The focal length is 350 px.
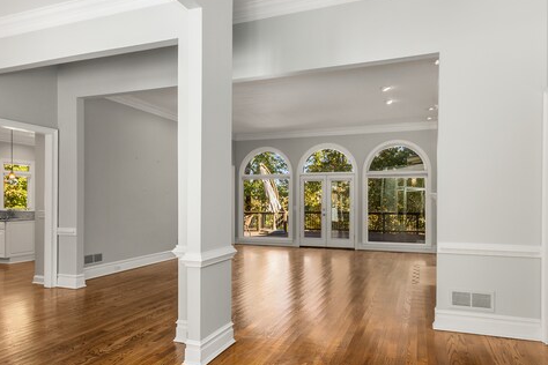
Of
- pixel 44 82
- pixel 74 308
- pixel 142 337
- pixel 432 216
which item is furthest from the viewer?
pixel 432 216

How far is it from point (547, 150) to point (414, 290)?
8.21ft

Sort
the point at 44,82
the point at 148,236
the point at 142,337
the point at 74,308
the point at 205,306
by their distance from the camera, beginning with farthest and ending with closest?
1. the point at 148,236
2. the point at 44,82
3. the point at 74,308
4. the point at 142,337
5. the point at 205,306

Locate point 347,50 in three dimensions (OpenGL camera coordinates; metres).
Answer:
(0.73, 1.31, -3.52)

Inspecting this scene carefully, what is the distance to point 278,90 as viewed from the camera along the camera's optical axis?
19.6 ft

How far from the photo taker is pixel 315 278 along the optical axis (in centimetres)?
542

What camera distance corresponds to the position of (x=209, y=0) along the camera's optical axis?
2796 millimetres

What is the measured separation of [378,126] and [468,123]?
552cm

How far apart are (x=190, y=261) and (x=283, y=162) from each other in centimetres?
721

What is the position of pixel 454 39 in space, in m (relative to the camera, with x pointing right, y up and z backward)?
(1.65, 1.30, -3.20)

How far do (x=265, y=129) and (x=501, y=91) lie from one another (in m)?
6.70

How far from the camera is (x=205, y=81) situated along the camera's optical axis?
270 centimetres

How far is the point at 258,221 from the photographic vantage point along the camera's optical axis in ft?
32.7

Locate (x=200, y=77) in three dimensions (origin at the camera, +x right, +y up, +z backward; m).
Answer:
(-0.53, 0.77, -2.66)

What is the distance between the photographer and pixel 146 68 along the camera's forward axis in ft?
14.6

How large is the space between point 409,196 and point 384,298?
4.72 metres

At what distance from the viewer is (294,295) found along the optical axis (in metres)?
4.46

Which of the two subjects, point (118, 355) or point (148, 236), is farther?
point (148, 236)

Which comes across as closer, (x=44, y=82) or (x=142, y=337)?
(x=142, y=337)

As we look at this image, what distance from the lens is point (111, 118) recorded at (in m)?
6.10

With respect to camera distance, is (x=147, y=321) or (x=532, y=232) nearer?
(x=532, y=232)

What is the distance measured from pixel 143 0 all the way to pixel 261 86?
2.52 meters

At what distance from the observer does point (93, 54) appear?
3.74 meters
